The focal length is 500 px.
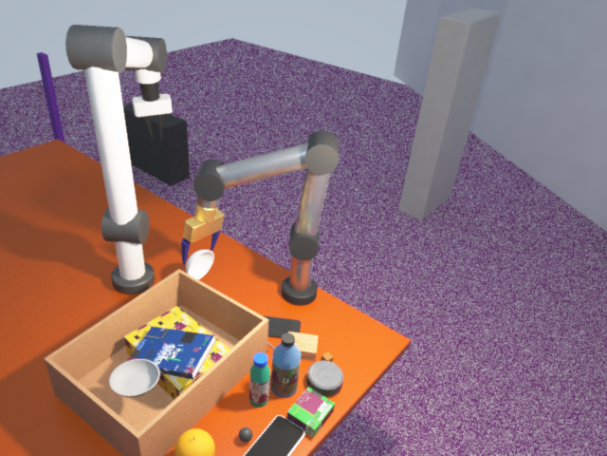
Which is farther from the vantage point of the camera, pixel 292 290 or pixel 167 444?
pixel 292 290

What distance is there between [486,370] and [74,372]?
1.734 meters

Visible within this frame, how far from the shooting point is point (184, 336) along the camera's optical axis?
1.156 m

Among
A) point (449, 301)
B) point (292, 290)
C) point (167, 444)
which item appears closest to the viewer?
point (167, 444)

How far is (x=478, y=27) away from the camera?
2.662m

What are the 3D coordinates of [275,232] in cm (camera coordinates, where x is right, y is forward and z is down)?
(-16.8, 297.4, 2.6)

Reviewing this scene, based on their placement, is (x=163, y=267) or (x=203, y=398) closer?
(x=203, y=398)

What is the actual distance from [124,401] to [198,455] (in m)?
0.255

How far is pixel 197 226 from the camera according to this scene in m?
1.291

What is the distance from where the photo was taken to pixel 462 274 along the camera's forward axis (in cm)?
278.5

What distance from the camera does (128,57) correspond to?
116.3 centimetres

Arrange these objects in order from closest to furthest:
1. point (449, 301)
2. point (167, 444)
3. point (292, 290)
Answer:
point (167, 444) < point (292, 290) < point (449, 301)

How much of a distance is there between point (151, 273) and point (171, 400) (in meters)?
0.429

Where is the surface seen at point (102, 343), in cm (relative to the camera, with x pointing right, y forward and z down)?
(-47.6, 116.2, 27.4)

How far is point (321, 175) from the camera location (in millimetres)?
1214

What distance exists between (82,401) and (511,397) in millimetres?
1742

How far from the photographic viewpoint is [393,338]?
1349 mm

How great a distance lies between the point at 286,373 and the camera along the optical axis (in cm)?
111.2

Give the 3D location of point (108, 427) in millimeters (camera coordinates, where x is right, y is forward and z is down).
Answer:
(-389, 979, 397)

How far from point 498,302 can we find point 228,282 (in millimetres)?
1664

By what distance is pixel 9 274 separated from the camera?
1.424 m

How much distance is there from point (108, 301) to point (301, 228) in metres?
0.577
